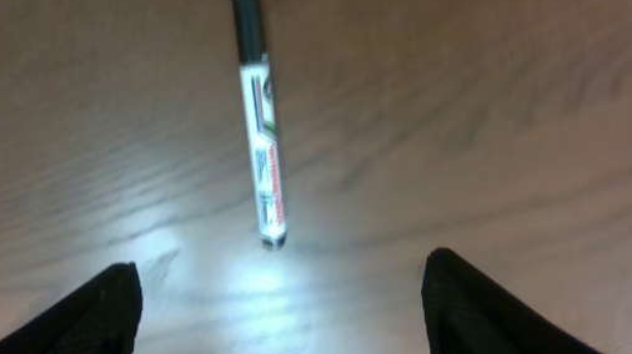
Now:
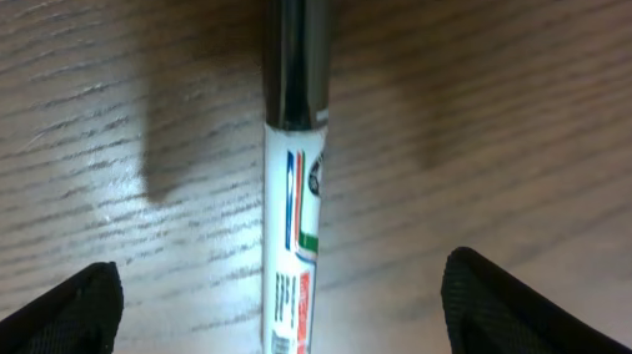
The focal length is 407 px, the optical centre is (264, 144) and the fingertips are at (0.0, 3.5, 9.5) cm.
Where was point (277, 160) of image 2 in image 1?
[247, 83]
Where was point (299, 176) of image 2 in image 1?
[258, 89]
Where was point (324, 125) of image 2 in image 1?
[266, 62]
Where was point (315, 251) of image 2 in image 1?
[275, 132]
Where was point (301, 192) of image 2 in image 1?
[260, 98]
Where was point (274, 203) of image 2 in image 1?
[248, 108]
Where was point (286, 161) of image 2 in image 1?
[251, 82]
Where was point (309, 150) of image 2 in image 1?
[261, 74]
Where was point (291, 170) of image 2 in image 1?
[253, 86]
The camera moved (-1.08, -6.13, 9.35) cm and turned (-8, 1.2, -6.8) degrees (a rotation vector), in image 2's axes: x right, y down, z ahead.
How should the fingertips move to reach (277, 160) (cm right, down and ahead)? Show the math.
In image 1: (247, 83)
Lens distortion: small
Corrected for the turn = (247, 83) rotated by (8, -1.2, 6.8) degrees = (249, 21)
Shift in y = 21 - 160 = -139 px
Pixels from centre = 21 - 144 = -123 px
Depth = (focal length * move down - pixels from centre * move ahead) / shift = (407 * (-6.13) - (-123) * 9.35) / (-139) = (-2494.91 - (-1150.05)) / (-139) = -1344.86 / (-139) = 9.7 cm
Right of the camera = (x - centre x) * depth / focal length = (277 - 264) * 9.7 / 407 = 0.3 cm
Down from the camera = (y - centre y) * depth / focal length = (160 - 144) * 9.7 / 407 = 0.4 cm
Offset = (right, down, depth) - fingertips = (0.3, 0.4, 9.7) - (0.0, 3.5, 9.5) = (0.3, -3.1, 0.2) cm
Between the fingers? no
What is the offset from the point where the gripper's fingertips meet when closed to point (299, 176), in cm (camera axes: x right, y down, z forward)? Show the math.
In image 1: (258, 89)
Lens distortion: small
Corrected for the turn = (258, 89) rotated by (8, -1.2, 6.8) degrees = (259, 29)
Shift in y = 29 - 176 = -147 px
Pixels from centre = 29 - 144 = -115 px
Depth = (focal length * move down - pixels from centre * move ahead) / shift = (407 * (-6.13) - (-115) * 9.35) / (-147) = (-2494.91 - (-1075.25)) / (-147) = -1419.66 / (-147) = 9.7 cm
Right of the camera = (x - centre x) * depth / focal length = (299 - 264) * 9.7 / 407 = 0.8 cm
Down from the camera = (y - centre y) * depth / focal length = (176 - 144) * 9.7 / 407 = 0.8 cm
Offset = (right, down, depth) - fingertips = (0.8, 0.8, 9.7) - (0.0, 3.5, 9.5) = (0.8, -2.7, 0.2) cm
Between the fingers? no
